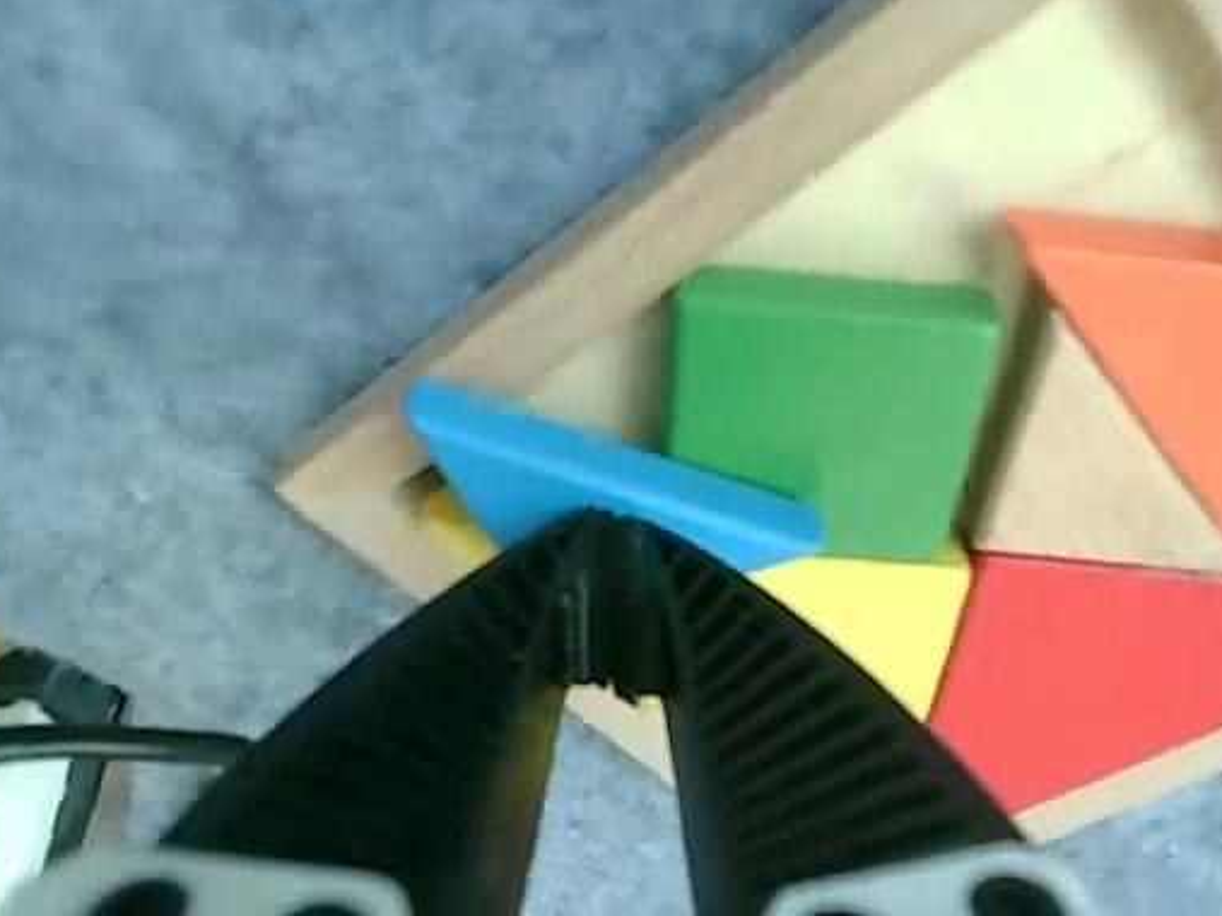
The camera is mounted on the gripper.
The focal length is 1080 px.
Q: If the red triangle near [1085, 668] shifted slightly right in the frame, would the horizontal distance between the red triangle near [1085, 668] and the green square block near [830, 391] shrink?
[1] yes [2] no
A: [2] no
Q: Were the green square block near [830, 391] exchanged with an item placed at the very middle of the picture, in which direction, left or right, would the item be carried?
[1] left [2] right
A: [2] right
